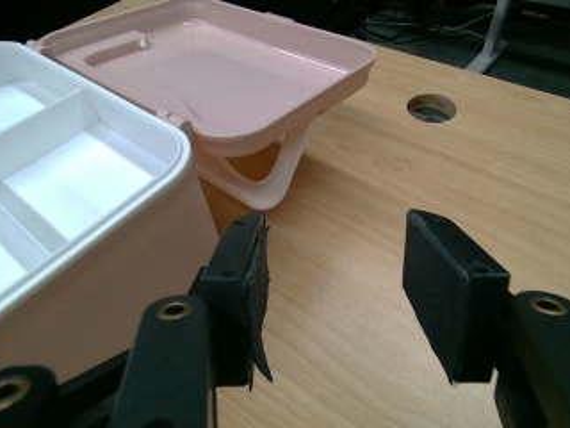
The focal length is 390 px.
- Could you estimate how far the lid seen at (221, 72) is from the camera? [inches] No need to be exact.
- 12 inches
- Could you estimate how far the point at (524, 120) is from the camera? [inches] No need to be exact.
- 14 inches
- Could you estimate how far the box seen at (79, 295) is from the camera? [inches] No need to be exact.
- 6 inches
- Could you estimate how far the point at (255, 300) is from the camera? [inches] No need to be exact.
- 3 inches
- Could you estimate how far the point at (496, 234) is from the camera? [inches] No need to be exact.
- 11 inches
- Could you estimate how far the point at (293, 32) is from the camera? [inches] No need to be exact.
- 12 inches
